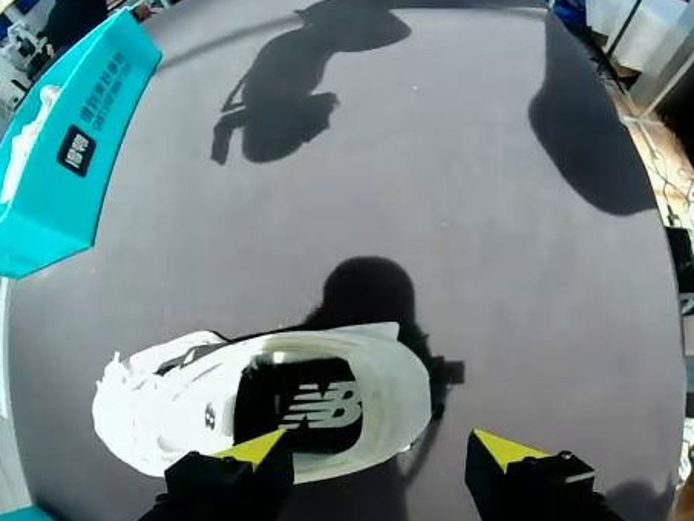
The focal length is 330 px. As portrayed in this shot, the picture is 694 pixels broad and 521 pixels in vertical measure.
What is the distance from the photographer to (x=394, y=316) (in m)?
0.232

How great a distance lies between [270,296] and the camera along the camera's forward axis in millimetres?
253

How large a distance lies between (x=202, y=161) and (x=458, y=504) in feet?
1.297

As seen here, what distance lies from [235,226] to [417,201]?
15.9 centimetres

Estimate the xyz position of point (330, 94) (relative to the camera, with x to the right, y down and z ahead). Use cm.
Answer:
(-2.1, -17.5, 30.8)

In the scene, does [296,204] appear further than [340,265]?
Yes

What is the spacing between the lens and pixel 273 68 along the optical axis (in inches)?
13.40

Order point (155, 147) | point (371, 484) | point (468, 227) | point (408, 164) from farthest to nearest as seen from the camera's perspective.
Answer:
point (155, 147) → point (408, 164) → point (468, 227) → point (371, 484)

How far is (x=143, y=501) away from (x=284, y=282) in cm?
28.4

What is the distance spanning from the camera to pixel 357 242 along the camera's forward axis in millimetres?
254

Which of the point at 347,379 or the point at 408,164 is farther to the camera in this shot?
the point at 408,164

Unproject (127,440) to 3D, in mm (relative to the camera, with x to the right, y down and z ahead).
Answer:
(-173, 125, 176)

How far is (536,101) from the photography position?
0.889 ft

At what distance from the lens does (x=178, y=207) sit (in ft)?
0.983

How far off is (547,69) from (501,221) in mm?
236

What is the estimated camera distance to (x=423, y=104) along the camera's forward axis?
286 mm

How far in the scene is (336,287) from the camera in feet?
0.808

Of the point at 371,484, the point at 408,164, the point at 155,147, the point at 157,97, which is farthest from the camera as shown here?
the point at 157,97

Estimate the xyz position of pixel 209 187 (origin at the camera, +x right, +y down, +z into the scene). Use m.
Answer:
(-0.137, -0.076, 0.298)

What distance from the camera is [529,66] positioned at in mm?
288

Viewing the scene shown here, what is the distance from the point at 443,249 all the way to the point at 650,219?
9.00 inches

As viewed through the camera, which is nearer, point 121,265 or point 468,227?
point 468,227

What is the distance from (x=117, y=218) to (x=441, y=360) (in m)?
0.384
